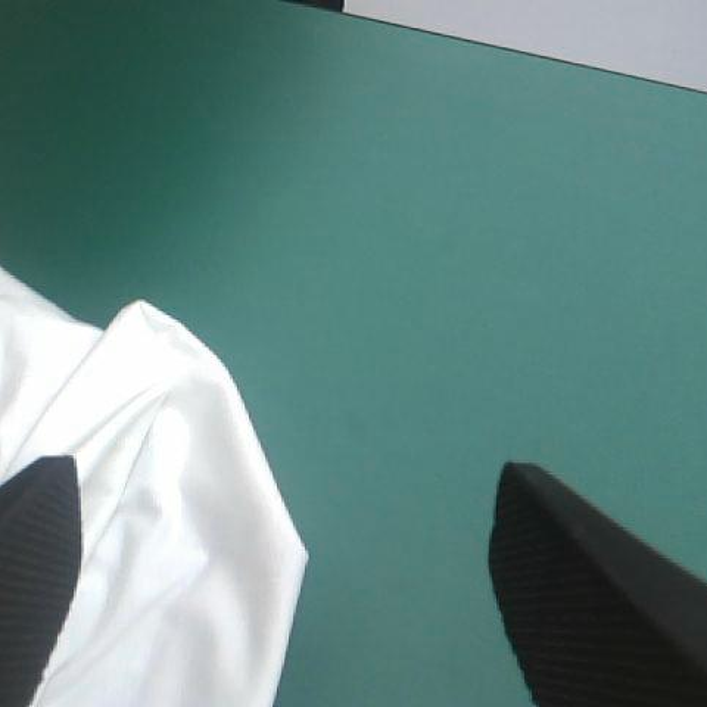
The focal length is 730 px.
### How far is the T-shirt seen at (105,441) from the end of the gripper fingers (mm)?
271 millimeters

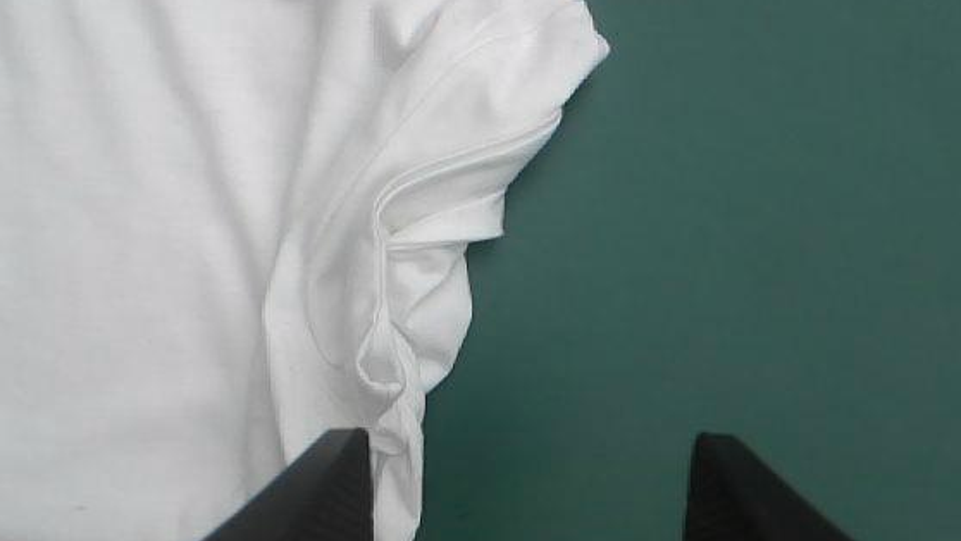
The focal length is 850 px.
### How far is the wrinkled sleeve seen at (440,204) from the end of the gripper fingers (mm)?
197 millimeters

